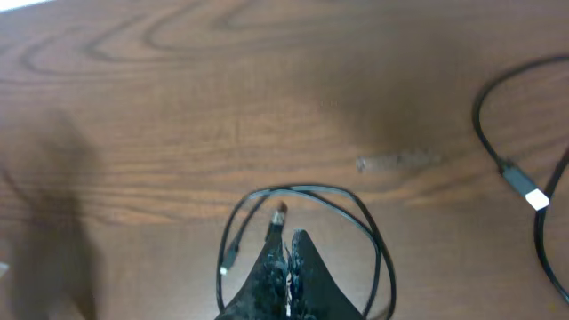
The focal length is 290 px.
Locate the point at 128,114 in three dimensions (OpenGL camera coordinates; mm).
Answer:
(-199, 58, -371)

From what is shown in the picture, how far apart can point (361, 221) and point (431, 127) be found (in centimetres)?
12.0

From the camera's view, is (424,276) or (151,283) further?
(151,283)

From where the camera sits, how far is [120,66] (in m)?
0.391

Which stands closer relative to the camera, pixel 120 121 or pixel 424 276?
pixel 424 276

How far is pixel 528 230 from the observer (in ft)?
0.838

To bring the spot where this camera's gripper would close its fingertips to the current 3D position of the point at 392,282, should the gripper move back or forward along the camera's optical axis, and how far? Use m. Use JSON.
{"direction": "forward", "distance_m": 0.174}

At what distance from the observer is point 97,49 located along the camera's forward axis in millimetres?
406

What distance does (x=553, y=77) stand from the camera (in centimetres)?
27.9

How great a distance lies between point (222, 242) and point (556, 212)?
0.316m

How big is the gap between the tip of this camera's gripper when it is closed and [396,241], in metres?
0.216

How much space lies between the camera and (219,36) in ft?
1.206

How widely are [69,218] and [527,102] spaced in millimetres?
526

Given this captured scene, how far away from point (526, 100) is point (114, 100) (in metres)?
0.474

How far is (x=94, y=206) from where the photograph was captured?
0.353 metres

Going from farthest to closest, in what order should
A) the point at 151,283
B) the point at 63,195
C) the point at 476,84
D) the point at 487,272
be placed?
the point at 63,195 > the point at 151,283 > the point at 476,84 > the point at 487,272

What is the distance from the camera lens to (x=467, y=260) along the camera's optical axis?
0.260 m

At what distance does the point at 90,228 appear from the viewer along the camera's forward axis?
348mm

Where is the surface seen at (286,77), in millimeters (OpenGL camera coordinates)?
(6, 95, -337)

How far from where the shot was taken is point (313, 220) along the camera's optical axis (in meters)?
0.296

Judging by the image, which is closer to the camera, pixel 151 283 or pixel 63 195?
pixel 151 283

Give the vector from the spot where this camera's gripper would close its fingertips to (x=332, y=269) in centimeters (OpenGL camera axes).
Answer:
(4.9, -7.4, -18.8)

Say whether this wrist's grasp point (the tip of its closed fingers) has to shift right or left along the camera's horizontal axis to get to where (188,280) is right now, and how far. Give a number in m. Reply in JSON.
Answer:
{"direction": "left", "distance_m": 0.101}

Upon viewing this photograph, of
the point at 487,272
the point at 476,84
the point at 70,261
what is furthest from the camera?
the point at 70,261

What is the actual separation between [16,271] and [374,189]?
0.442 meters

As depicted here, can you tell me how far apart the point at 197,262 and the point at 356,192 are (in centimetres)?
18.5

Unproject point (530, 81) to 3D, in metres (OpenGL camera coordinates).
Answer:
(0.245, 0.076, -0.282)
